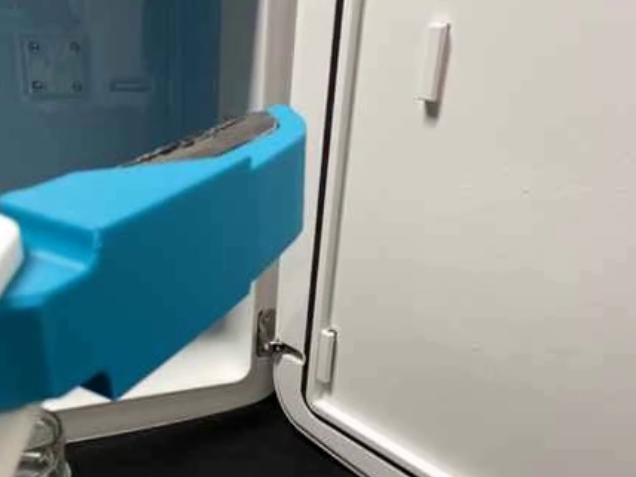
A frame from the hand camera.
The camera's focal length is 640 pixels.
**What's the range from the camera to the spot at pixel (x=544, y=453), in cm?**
Estimated at 30.7 cm.

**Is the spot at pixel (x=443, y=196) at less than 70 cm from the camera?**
Yes.

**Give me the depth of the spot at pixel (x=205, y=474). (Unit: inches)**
It's roughly 15.0 in from the lens.

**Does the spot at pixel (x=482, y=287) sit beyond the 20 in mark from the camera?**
No.

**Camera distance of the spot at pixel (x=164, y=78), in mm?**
Looks like 530 mm.

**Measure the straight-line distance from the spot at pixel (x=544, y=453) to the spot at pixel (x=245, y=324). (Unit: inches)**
Approximately 7.8 in.

